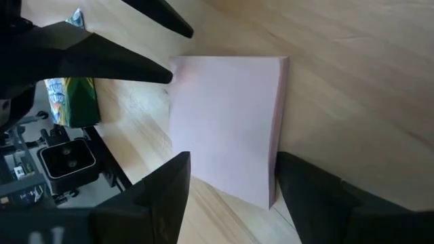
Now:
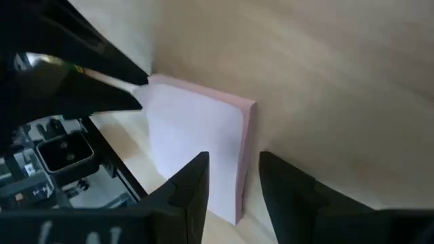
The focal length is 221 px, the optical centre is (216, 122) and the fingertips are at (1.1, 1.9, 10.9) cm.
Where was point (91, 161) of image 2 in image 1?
[93, 169]
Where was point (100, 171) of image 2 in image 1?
[99, 179]
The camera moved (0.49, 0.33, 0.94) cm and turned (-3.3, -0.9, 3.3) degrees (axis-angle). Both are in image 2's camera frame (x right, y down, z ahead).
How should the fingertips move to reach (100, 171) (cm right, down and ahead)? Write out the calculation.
In image 1: (99, 179)
Lens distortion: small
Corrected for the turn = (99, 179) rotated by (3.3, 0.9, -3.3) degrees = (108, 172)
Parallax in x = 108 - 100 = 8 px, too small to triangulate
Depth by eye ≈ 26.1 cm
Right of the camera = (x - centre x) * depth / focal length = (100 - 216) * 26.1 / 221 = -13.7 cm
Down from the camera = (y - centre y) * depth / focal length = (171 - 122) * 26.1 / 221 = 5.8 cm
Offset = (right, down, depth) - fingertips = (-13.7, 5.8, 26.1) - (1.1, 1.9, 10.9) = (-14.8, 3.9, 15.2) cm
Would the fingertips close on that exact spot? no
